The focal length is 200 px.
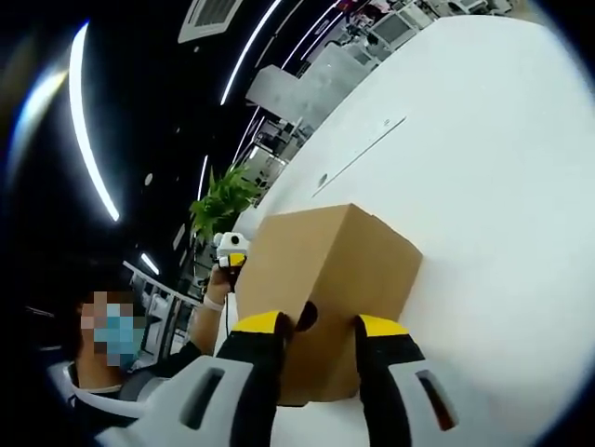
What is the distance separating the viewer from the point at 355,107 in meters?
0.529

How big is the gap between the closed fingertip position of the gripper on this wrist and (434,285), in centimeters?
8.9

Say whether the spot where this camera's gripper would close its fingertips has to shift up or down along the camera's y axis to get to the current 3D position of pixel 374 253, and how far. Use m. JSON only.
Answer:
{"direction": "up", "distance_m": 0.039}

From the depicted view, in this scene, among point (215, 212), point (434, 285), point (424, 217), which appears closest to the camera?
point (434, 285)

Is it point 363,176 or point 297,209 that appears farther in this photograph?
point 297,209

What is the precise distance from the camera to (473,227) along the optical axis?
4.60 inches

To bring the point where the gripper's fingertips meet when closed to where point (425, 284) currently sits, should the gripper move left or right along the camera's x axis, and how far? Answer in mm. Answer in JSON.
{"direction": "right", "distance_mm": 84}

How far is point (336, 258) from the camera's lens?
0.334ft

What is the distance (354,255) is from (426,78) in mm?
384

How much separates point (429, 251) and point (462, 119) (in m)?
0.168

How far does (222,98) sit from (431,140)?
480.2 centimetres

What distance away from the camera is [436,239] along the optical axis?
14.7cm

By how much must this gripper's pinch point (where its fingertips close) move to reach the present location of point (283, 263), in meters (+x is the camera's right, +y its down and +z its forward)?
(-0.033, -0.027, 0.022)

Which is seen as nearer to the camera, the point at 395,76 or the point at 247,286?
the point at 247,286

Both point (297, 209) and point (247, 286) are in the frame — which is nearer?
point (247, 286)

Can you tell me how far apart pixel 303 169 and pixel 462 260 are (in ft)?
2.138

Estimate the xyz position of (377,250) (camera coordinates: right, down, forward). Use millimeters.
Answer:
(41, 14, 114)

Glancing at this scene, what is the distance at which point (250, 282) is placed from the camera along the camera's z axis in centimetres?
21.7

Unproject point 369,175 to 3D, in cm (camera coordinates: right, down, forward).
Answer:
(9.2, -8.1, 29.1)

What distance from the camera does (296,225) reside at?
16.6 cm

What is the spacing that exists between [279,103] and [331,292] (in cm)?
539.1

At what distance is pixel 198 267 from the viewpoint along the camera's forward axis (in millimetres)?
4659

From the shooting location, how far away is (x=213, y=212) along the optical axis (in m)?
0.693

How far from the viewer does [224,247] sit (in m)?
0.438

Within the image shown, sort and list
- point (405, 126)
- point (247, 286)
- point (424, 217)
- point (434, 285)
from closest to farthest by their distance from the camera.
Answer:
point (434, 285) < point (424, 217) < point (247, 286) < point (405, 126)

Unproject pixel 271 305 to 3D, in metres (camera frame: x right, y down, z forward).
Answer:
(-0.028, 0.056, 0.129)

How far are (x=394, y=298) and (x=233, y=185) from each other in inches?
28.35
